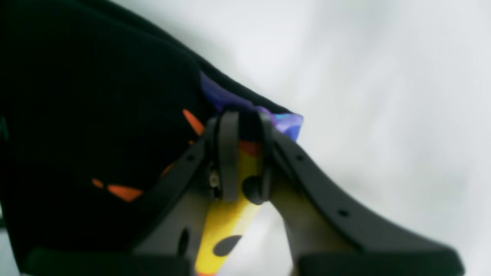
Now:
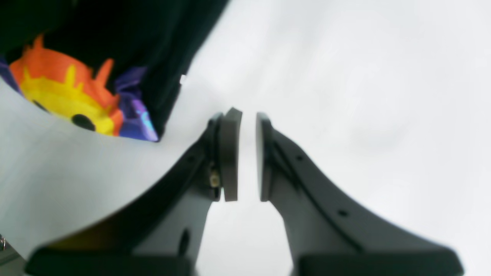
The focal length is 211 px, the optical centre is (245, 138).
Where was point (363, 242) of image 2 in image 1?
on the gripper
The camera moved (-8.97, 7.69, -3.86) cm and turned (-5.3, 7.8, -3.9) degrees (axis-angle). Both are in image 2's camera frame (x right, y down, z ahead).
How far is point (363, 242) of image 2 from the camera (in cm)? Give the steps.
In image 1: it moves with the camera, so can't triangulate
Estimated depth ~ 4.7 cm
